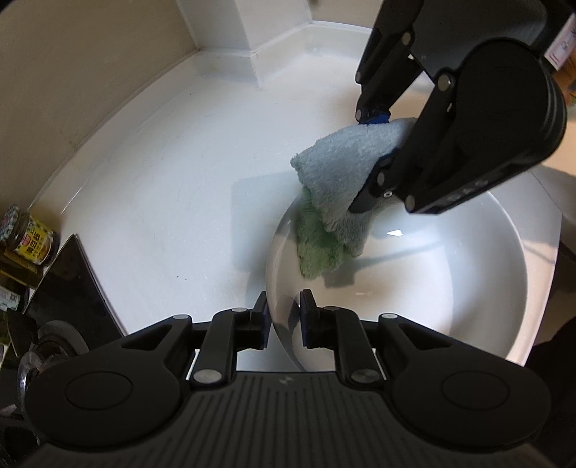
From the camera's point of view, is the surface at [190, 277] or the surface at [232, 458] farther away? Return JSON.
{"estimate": "surface at [190, 277]"}
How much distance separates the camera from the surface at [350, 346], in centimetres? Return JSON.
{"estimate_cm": 7.5}
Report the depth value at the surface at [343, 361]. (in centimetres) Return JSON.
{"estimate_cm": 6.7}
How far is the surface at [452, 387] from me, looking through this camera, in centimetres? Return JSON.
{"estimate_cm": 4.8}
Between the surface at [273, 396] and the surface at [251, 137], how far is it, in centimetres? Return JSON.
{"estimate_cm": 40.3}
